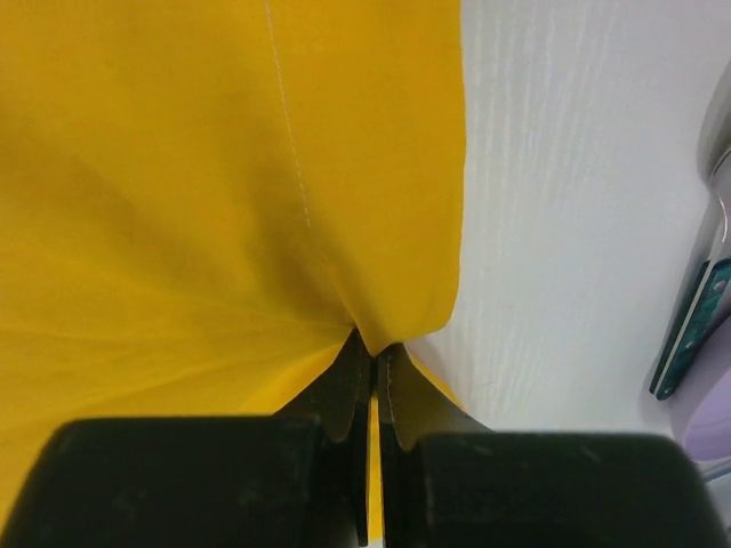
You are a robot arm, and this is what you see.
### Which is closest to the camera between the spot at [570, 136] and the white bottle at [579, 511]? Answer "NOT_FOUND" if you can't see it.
NOT_FOUND

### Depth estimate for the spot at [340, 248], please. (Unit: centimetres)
13.5 cm

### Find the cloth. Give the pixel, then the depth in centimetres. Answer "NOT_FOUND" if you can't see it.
[229, 183], 11.8 cm

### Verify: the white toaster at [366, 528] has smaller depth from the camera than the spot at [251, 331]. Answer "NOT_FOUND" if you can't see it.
NOT_FOUND

